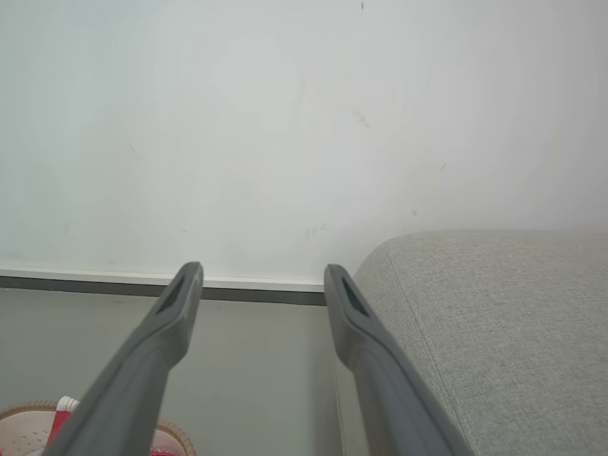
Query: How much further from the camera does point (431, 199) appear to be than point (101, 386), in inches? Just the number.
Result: 22.8
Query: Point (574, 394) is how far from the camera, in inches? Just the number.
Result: 7.8
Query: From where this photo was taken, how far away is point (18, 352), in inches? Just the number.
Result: 21.9
